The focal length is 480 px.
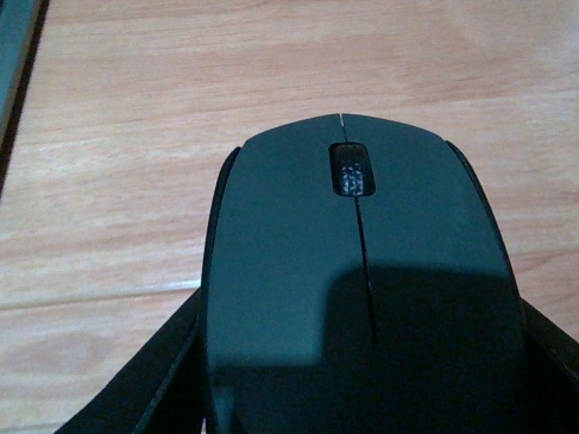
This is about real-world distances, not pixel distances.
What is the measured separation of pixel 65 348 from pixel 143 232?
45 millimetres

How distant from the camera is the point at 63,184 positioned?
182 mm

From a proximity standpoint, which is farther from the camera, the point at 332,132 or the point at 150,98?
the point at 150,98

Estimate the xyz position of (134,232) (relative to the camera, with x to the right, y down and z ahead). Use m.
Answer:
(-0.056, 0.005, 0.174)

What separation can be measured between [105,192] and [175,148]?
0.104ft

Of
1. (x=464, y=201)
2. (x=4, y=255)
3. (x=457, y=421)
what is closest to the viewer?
(x=457, y=421)

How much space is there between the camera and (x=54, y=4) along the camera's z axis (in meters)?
0.226

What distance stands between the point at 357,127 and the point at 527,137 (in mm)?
113

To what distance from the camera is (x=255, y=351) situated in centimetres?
7.6

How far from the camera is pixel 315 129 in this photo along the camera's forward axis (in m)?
0.104

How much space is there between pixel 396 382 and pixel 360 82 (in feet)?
0.503

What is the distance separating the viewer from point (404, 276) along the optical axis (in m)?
0.080

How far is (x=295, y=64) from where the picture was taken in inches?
8.12

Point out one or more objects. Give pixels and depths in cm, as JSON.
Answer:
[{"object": "black matte mouse", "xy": [362, 262], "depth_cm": 8.1}, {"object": "wooden desk", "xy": [319, 25], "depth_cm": 21.5}]

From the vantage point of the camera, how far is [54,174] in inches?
7.27

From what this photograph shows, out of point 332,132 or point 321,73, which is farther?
point 321,73

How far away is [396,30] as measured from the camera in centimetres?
21.1

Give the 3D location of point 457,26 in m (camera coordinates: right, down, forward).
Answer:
(0.077, -0.087, 0.210)
